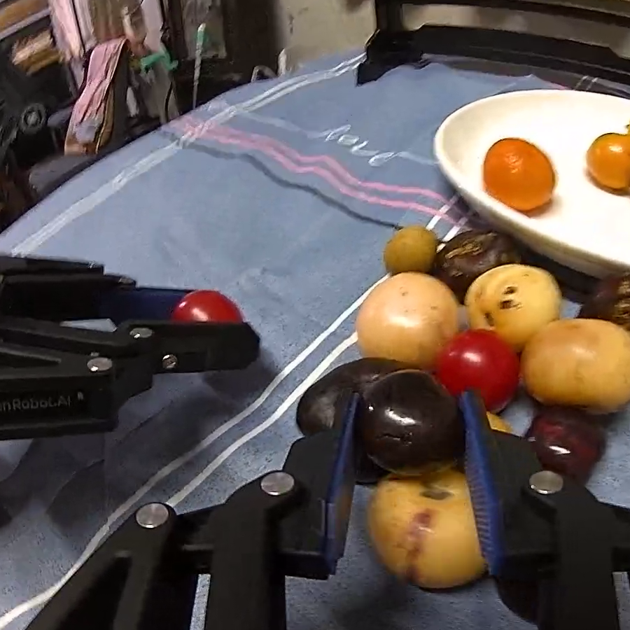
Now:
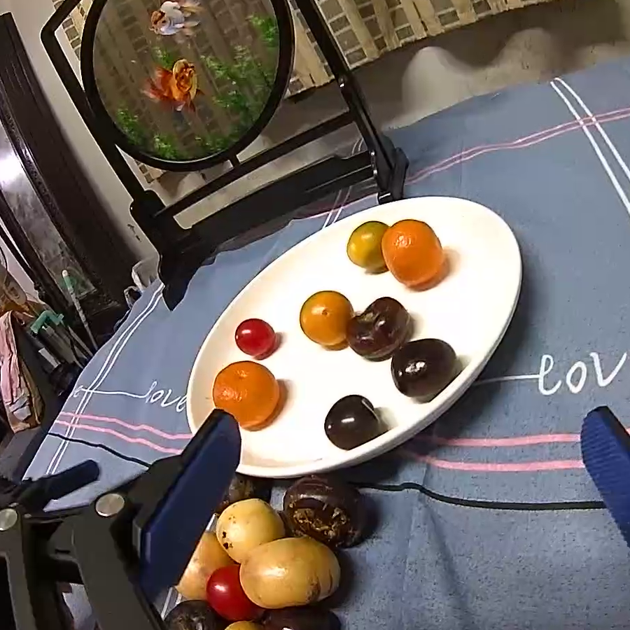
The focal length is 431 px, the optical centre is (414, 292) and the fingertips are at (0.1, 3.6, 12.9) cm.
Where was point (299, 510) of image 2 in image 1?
[628, 301]
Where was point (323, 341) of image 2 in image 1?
[603, 177]
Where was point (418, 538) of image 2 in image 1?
out of view
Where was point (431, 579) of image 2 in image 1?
out of view
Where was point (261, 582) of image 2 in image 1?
[576, 360]
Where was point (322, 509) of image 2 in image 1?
out of view
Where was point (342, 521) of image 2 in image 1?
out of view
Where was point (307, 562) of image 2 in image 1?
[627, 358]
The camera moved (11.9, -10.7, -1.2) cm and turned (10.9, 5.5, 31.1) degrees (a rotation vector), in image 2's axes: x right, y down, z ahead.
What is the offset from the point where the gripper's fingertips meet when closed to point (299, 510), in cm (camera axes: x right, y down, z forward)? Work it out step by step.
In image 1: (628, 301)
Lens distortion: too large to triangulate
Estimated depth ≈ 17.2 cm
Right of the camera ≈ -5.2 cm
Down from the camera ≈ 9.9 cm
Offset = (right, down, depth) - fingertips = (-5.2, 9.9, 17.2) - (0.1, 3.6, 12.9) = (-5.3, 6.3, 4.3) cm
Between the fingers? no
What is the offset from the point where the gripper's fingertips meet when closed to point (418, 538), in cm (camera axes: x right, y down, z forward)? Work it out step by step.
In image 1: out of view, so can't triangulate
Estimated depth ≈ 16.5 cm
Right of the camera ≈ 0.2 cm
Down from the camera ≈ 10.7 cm
Offset = (right, down, depth) - fingertips = (0.2, 10.7, 16.5) - (0.1, 3.6, 12.9) = (0.1, 7.1, 3.6) cm
Between the fingers? no
